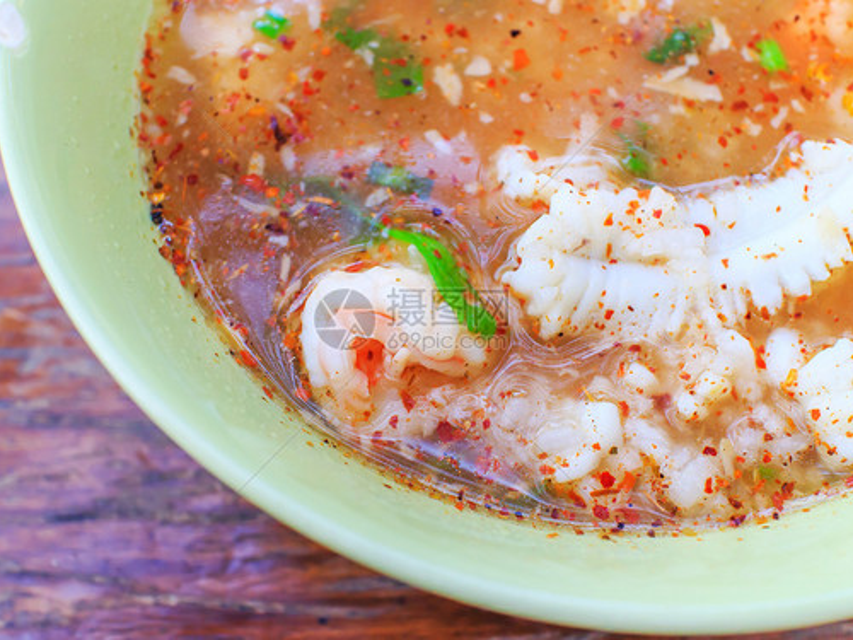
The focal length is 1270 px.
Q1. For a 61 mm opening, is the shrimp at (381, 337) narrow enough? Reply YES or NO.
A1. YES.

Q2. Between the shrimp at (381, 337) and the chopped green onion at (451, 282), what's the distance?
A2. 17 mm.

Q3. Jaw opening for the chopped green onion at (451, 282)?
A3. 6 mm.

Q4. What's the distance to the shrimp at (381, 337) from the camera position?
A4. 233 mm.

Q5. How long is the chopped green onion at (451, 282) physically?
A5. 26 mm.

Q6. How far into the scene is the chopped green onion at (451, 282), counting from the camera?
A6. 236 mm.

